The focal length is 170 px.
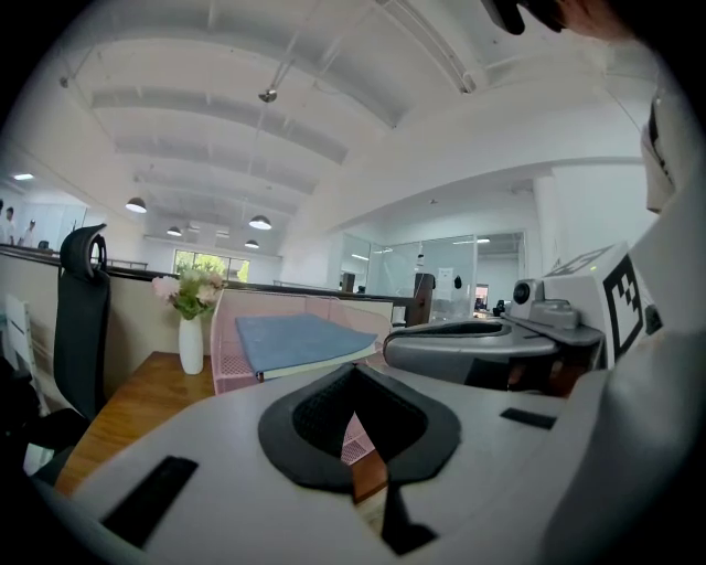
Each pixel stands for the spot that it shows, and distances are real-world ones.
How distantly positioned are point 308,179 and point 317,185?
0.293 meters

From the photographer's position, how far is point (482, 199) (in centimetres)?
245.4

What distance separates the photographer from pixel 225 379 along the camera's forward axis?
0.344ft

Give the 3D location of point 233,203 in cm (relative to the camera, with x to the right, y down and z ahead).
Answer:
(-343.1, -223.7, 387.9)

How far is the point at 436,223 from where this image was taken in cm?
322.3

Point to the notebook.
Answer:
(297, 338)

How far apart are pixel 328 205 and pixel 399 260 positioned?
211.7 centimetres

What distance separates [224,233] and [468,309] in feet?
21.791

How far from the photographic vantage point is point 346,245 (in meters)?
4.050

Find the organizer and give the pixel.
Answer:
[226, 359]

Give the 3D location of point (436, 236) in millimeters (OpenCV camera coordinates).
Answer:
(1734, -955, 3232)

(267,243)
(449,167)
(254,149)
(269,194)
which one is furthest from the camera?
(267,243)

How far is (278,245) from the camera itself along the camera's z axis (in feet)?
16.802

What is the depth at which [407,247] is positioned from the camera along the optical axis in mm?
3854

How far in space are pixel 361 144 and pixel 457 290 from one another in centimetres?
329.1

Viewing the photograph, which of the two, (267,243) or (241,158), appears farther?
(267,243)

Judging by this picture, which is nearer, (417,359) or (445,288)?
(417,359)

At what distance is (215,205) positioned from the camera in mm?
3796

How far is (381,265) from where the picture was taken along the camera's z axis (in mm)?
4428
